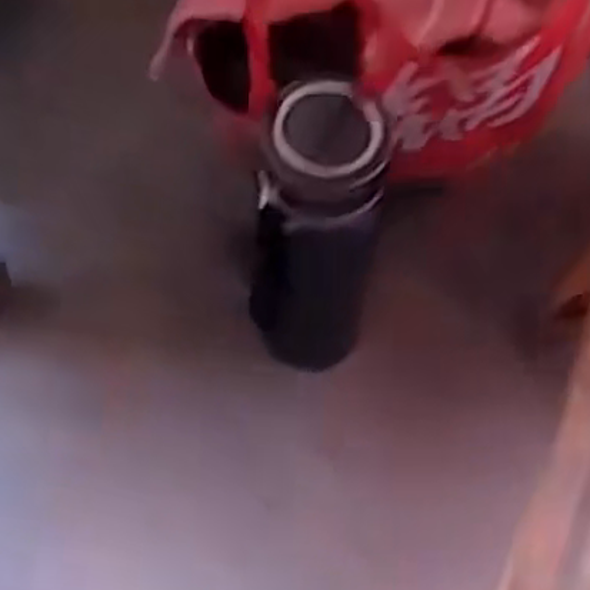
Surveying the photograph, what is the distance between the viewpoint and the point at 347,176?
1.538 ft

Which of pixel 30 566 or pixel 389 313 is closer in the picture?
pixel 30 566

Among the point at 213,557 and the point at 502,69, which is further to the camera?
the point at 213,557

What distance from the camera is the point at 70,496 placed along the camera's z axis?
0.65 metres

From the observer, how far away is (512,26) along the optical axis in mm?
483

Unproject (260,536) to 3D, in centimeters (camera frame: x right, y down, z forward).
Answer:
(-2.4, 17.1, 66.0)

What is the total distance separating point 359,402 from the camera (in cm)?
69.0

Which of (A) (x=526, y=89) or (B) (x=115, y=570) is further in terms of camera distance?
(B) (x=115, y=570)

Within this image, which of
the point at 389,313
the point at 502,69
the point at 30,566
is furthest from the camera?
the point at 389,313

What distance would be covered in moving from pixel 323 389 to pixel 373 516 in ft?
0.32

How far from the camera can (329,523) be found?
2.190ft

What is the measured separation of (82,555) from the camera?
637mm

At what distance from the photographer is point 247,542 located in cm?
65.8

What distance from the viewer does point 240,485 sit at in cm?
67.1

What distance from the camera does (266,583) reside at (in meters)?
0.65

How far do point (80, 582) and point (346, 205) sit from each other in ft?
1.09

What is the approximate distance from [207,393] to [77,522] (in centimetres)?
12.6

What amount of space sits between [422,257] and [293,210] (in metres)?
0.26

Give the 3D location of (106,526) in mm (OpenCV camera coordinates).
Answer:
(-130, 160, 645)

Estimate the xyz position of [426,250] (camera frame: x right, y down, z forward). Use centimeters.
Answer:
(10.2, -3.4, 72.1)

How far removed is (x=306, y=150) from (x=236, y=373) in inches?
9.30

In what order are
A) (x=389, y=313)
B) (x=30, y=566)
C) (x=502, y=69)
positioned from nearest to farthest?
(x=502, y=69) → (x=30, y=566) → (x=389, y=313)

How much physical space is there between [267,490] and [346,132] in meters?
0.29
